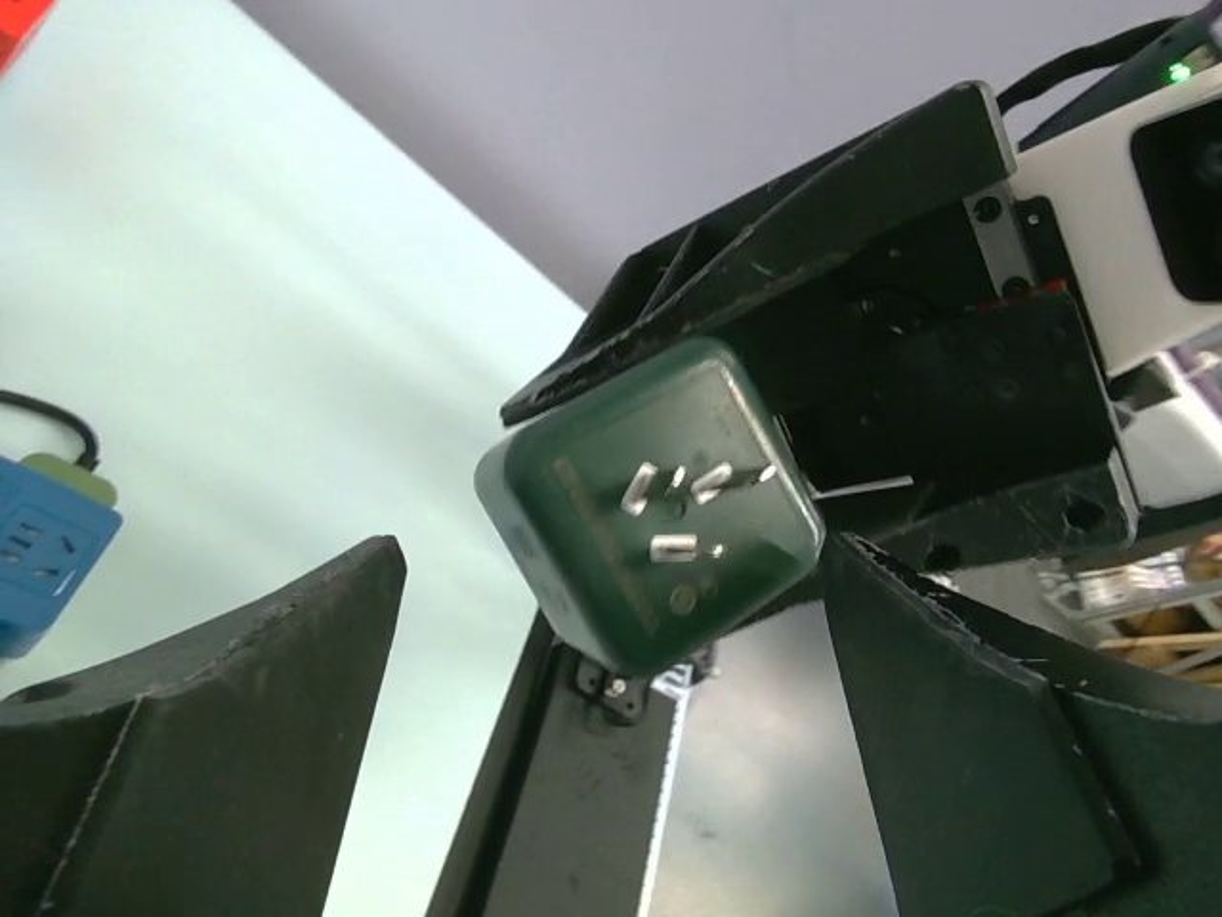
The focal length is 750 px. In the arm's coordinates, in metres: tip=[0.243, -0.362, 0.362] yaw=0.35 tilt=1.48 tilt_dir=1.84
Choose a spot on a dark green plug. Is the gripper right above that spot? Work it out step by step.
Dark green plug: at (652, 507)
Going straight down, the gripper lands at: (608, 553)
Error right in the image ≈ 0.002 m
Error up in the image ≈ 0.006 m
Image right, in the arm's axes = (cos(yaw), sin(yaw)) = (cos(0.35), sin(0.35)) = (0.939, 0.343)
Image up, in the arm's axes = (-sin(yaw), cos(yaw)) = (-0.343, 0.939)
Move = error right × image right + error up × image up = 0.002 × (0.939, 0.343) + 0.006 × (-0.343, 0.939) = (0.000, 0.006) m
New position = tip + move = (0.243, -0.362) + (0.000, 0.006) = (0.243, -0.356) m
Length of the move = √(0.000² + 0.006²) = 0.006 m
Lined up (within 0.02 m)? 0.006 < 0.02, so yes
